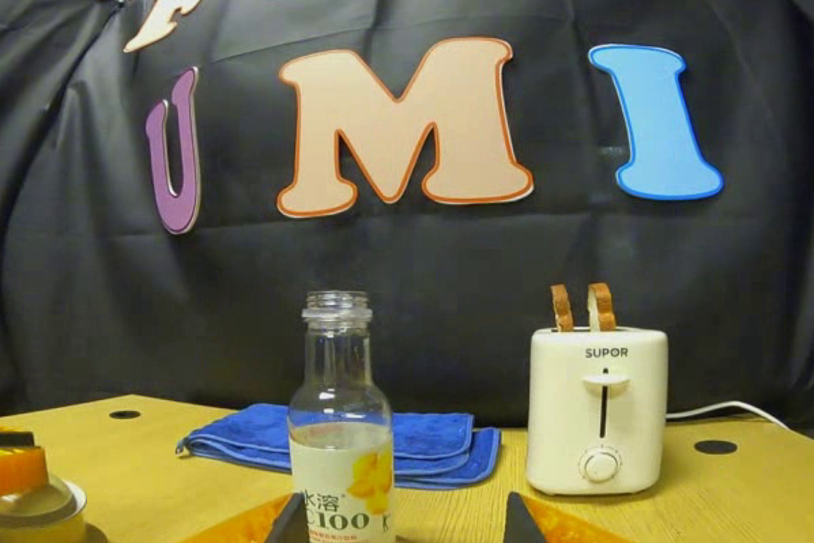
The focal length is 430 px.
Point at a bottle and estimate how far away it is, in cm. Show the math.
Pixel: (338, 410)
Edge pixels: (290, 449), (391, 438)
Size in the image = sqrt((391 - 290)^2 + (449 - 438)^2) = 102 px
Physical size: about 5.5 cm
Depth = focal length * physical size / size in the image = 430 * 5.5 / 102 = 23.2 cm
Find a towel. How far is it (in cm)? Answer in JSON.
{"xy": [447, 451], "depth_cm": 43.6}
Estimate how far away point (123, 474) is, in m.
0.360
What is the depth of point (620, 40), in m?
0.503
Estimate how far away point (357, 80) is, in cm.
59.3
